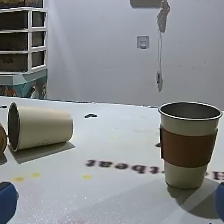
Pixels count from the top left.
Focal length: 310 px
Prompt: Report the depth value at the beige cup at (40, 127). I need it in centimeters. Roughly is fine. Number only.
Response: 50

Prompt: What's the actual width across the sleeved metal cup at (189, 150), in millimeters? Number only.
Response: 69

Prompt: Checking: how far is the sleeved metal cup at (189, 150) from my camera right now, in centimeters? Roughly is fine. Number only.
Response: 37

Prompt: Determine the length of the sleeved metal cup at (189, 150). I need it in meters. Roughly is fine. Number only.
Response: 0.12

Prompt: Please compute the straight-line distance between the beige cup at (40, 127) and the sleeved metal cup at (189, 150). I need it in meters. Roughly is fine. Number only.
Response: 0.25

